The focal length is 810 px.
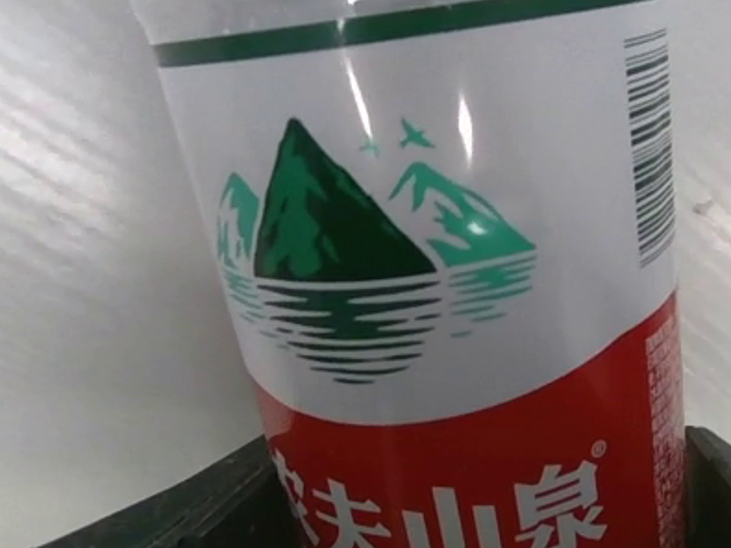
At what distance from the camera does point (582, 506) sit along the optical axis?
0.091 m

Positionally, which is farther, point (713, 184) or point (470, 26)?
point (713, 184)

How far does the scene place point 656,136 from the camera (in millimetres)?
91

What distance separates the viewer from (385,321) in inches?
3.33

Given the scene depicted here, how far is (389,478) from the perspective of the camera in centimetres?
9.1

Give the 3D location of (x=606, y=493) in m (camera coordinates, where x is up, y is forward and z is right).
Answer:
(-0.026, 0.092, 0.029)

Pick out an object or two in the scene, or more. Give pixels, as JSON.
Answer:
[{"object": "clear bottle", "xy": [446, 358]}]

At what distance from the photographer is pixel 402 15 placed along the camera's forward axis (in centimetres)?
7.5

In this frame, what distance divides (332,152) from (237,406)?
0.092 meters

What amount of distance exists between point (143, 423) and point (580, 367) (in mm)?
101

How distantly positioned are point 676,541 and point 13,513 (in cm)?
12.7

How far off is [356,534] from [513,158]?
4.9 centimetres

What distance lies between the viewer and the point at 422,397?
0.086 metres

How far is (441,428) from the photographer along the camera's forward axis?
0.087 metres

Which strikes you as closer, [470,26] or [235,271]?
[470,26]

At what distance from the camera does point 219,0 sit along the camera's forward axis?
8.3 centimetres

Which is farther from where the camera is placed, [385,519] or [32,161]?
[32,161]

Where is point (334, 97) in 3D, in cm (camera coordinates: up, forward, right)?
(1.6, 7.9, -0.2)
